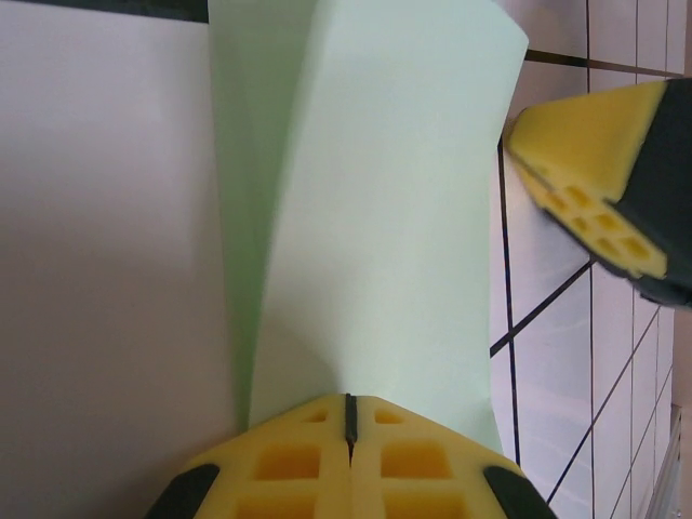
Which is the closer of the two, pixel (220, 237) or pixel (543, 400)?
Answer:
Pixel (220, 237).
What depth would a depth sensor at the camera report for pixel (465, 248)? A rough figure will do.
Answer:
Approx. 133 millimeters.
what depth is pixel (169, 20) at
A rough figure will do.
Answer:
Approx. 65 millimeters.
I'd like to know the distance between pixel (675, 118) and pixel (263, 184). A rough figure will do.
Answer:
Approx. 114 millimeters.
